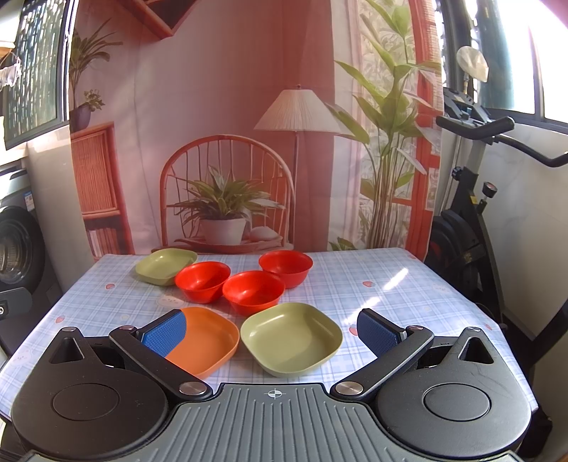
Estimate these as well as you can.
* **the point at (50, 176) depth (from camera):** 102.9 cm
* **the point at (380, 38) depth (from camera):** 55.7 cm
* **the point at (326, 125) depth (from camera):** 68.3 cm
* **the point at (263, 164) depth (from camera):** 72.9 cm
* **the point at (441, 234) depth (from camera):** 88.3 cm
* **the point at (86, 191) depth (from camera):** 72.2 cm
